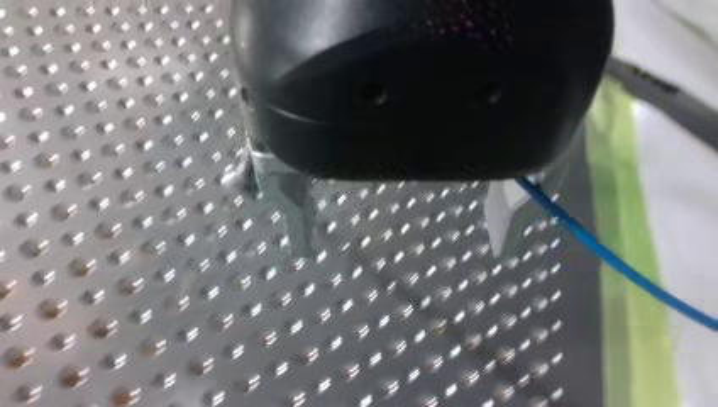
How far does the camera sit from point column 640, row 356? Answer in inches. Answer in JSON.
Answer:
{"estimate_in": 12.0}
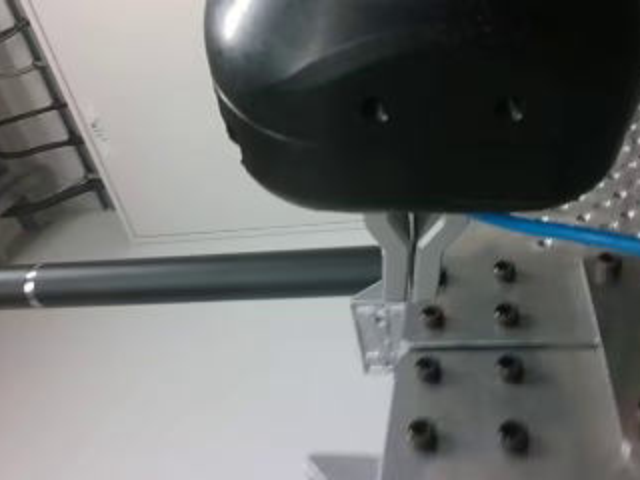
How far does the camera sit from point column 55, row 141? Answer in inches. Answer in JSON.
Answer:
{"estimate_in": 77.1}
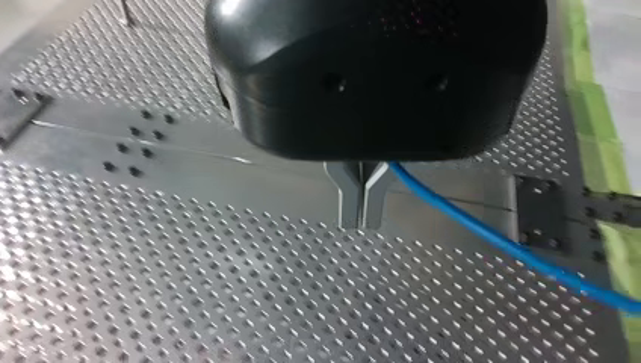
How far does the camera sit from point column 174, row 241? Answer in inches. Answer in JSON.
Answer:
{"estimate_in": 17.9}
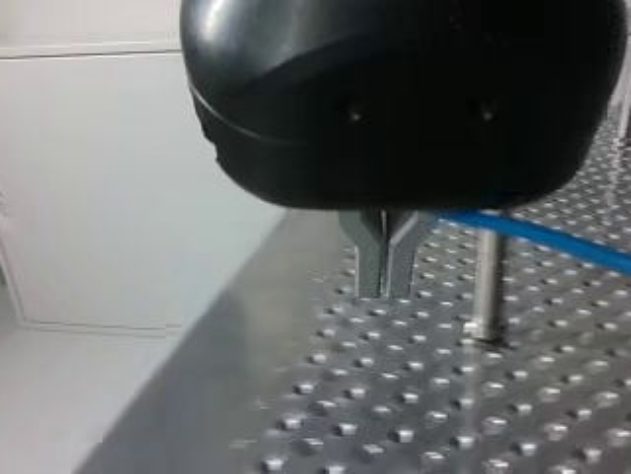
How far does the camera sit from point column 46, row 34? Answer in inches. Answer in JSON.
Answer:
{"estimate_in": 60.6}
